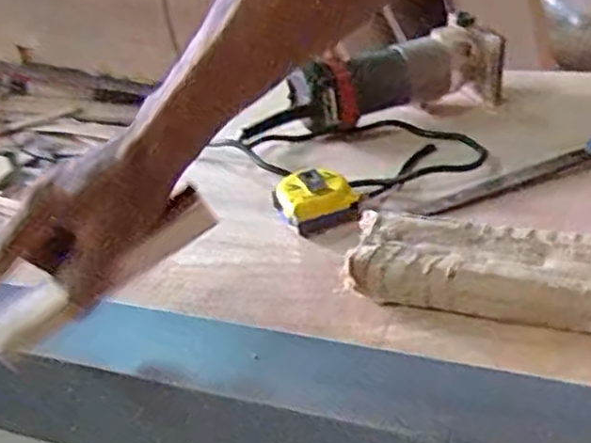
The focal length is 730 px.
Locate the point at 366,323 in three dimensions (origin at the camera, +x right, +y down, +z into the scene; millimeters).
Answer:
(51, 73, 528)

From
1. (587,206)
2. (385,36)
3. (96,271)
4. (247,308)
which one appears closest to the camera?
(96,271)

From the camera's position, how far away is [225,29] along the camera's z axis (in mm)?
435

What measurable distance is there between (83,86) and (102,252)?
229.8cm

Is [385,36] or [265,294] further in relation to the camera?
[385,36]

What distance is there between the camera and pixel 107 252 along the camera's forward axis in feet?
1.463

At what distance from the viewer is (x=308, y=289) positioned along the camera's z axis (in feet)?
1.880

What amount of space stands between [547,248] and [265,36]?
0.250m

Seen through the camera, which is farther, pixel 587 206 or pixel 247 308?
pixel 587 206

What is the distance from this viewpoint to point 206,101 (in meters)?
0.454

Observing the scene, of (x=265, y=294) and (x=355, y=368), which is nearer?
(x=355, y=368)

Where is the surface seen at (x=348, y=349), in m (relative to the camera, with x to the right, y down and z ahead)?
(0.036, 0.088, 0.503)

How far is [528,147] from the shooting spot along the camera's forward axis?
0.835 metres

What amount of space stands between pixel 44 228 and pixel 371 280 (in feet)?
0.754

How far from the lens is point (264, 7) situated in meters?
0.443

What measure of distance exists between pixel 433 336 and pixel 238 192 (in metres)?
0.284

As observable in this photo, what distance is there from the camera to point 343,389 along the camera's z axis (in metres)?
0.488

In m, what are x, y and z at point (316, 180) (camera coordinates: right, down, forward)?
(0.019, -0.038, 0.664)

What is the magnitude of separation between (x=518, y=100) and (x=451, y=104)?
7.9cm

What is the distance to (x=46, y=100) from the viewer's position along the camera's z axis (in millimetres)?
2659

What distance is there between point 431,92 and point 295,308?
36.7 centimetres

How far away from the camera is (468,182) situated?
0.684 meters

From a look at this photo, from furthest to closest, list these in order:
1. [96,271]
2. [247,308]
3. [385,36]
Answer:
[385,36]
[247,308]
[96,271]
